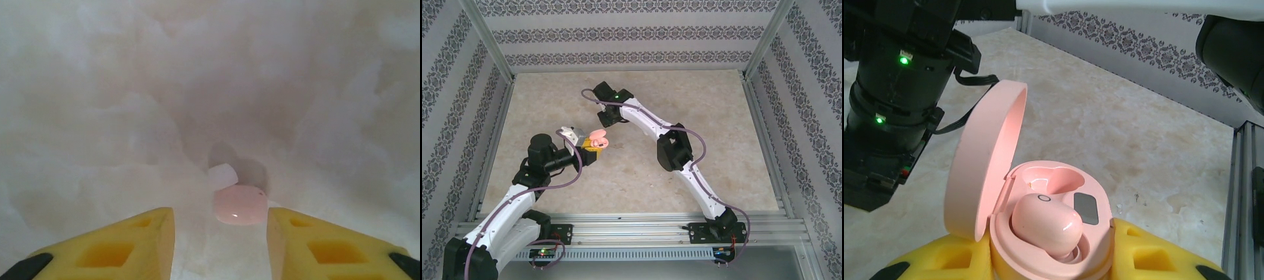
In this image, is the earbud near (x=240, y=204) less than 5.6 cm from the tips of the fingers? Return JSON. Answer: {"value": true}
